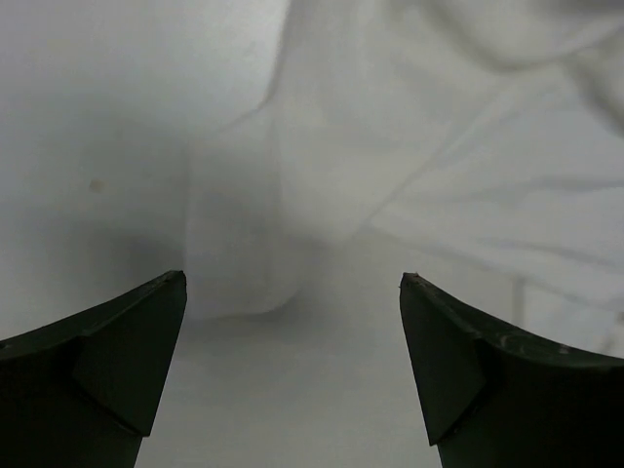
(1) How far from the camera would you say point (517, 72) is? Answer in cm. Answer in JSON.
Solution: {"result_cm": 20.1}
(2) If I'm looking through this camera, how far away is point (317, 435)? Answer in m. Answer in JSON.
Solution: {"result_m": 0.268}
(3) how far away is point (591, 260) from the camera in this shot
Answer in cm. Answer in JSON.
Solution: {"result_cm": 24.9}
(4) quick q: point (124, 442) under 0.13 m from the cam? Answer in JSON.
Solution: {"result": true}
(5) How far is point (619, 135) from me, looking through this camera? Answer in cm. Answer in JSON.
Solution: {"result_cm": 22.2}
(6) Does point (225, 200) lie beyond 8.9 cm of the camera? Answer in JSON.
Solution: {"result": true}
